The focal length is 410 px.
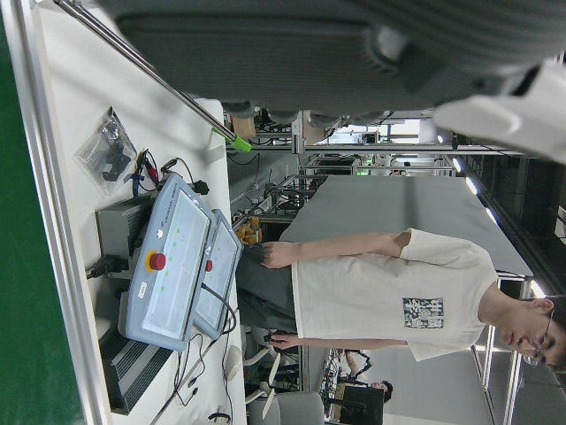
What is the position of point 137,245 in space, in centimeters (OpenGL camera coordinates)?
(-25.6, -6.1, -71.3)

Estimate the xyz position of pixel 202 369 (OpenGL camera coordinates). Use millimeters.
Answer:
(-221, -432, -1111)

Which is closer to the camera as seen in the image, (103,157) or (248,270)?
(103,157)

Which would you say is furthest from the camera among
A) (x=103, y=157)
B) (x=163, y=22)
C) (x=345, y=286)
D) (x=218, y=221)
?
(x=345, y=286)

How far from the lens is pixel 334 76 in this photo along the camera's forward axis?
0.09m

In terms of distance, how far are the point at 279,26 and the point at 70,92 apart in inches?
26.50

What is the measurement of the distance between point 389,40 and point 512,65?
2.3 centimetres

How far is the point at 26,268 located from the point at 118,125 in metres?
0.57

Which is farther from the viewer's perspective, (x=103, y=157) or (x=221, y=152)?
(x=221, y=152)

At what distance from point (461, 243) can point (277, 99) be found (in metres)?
1.25

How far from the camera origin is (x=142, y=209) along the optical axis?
0.75 metres

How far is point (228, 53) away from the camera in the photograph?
86mm

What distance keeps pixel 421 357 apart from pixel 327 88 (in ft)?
4.52

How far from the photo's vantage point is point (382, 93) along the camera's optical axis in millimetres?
95

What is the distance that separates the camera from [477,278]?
1195 mm

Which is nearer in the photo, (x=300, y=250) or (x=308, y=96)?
(x=308, y=96)

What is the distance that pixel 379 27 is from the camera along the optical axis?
7.6cm

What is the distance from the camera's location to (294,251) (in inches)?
49.73

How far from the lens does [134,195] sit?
2.628ft

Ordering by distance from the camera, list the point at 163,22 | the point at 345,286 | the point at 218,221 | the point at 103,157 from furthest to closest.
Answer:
the point at 345,286, the point at 218,221, the point at 103,157, the point at 163,22

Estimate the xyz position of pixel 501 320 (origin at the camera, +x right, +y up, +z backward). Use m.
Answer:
(0.622, -0.312, -1.167)

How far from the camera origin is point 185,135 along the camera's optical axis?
3.259ft

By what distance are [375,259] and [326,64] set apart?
4.018 feet
